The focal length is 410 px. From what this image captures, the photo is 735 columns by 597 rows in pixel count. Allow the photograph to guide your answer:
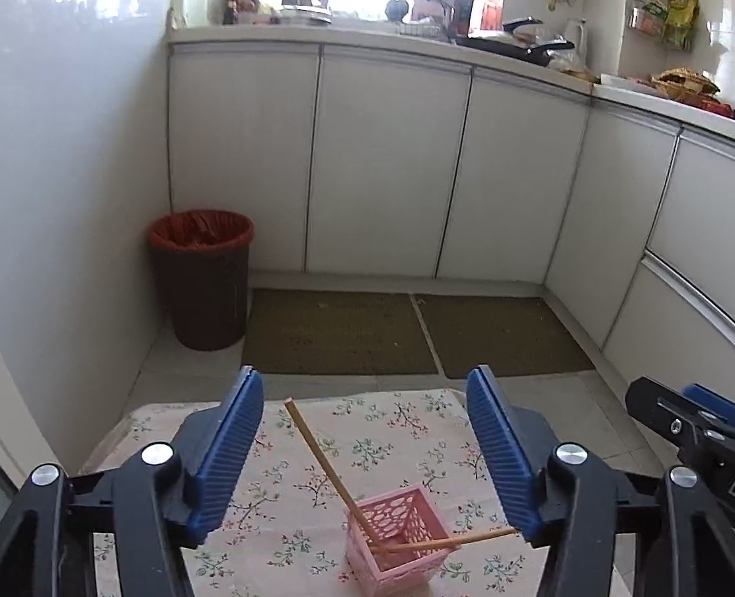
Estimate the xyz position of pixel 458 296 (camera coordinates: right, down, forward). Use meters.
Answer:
(0.305, -0.005, 1.351)

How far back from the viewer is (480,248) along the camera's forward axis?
1.240 meters

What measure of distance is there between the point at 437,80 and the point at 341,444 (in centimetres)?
90.4

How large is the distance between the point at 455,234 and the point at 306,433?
100.0cm

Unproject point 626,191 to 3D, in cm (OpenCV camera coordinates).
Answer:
(69.0, -27.4, 89.7)

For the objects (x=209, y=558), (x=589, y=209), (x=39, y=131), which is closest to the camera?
(x=209, y=558)

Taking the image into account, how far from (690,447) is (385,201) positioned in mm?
1070

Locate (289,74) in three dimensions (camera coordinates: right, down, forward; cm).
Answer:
(-19.8, -55.9, 89.9)

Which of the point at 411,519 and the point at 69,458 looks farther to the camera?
the point at 69,458

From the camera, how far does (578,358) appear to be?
112.3 cm

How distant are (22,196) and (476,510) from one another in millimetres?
712

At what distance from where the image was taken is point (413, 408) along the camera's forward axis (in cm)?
54.2

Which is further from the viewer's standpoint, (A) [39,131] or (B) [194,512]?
(A) [39,131]

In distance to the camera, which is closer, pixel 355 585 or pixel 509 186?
pixel 355 585

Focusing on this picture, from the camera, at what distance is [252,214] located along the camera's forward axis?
1.095 m

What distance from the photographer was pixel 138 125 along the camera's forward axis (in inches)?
29.46

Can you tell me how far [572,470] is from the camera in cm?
7.6

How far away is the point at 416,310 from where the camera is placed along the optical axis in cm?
126.2

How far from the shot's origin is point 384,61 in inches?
35.69

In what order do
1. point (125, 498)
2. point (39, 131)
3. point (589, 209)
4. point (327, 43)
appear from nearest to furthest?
point (125, 498) < point (39, 131) < point (327, 43) < point (589, 209)

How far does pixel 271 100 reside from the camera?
93.0 cm

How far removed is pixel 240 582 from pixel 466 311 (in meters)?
1.089
